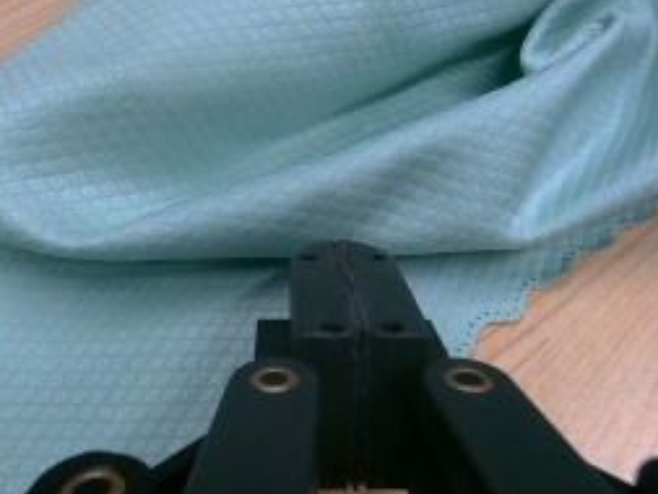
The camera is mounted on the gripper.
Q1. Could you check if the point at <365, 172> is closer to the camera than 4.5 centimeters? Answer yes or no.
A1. no

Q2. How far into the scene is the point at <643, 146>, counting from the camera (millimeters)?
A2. Its depth is about 114 millimeters.

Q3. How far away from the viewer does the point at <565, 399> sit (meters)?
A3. Somewhere near 0.111 meters.

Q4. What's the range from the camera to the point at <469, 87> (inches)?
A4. Roughly 5.6 inches from the viewpoint.

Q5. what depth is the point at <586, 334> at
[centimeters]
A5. 11.8 centimeters or so.

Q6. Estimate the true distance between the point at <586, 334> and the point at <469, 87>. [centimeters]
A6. ~6.4 centimeters

